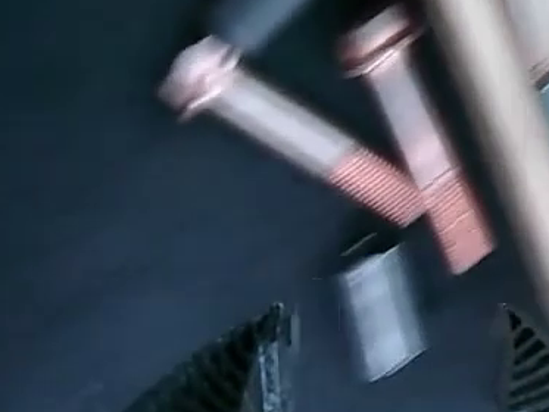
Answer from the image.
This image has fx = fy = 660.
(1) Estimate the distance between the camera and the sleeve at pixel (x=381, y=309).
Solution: Along the camera's viewing axis, the sleeve at pixel (x=381, y=309) is 19.7cm out.
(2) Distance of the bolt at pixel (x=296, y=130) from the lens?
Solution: The estimated depth of the bolt at pixel (x=296, y=130) from the camera is 18.0cm.
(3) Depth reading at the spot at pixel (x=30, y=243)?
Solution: The spot at pixel (x=30, y=243) lies at roughly 20.0cm from the camera.
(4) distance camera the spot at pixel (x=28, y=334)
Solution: The camera depth at the spot at pixel (x=28, y=334) is 21.1cm.
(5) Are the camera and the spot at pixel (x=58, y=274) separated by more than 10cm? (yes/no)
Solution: yes
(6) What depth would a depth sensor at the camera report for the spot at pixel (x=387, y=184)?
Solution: In camera coordinates, the spot at pixel (x=387, y=184) has a depth of 18.7cm.
